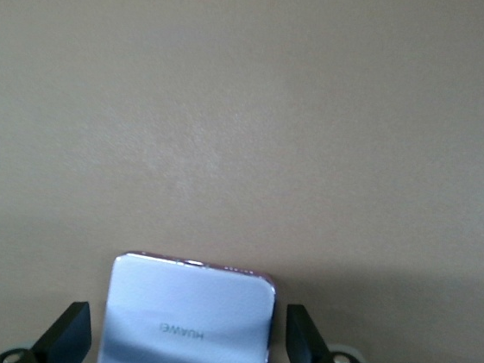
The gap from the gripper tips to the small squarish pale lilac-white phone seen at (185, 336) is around 1.3 cm.
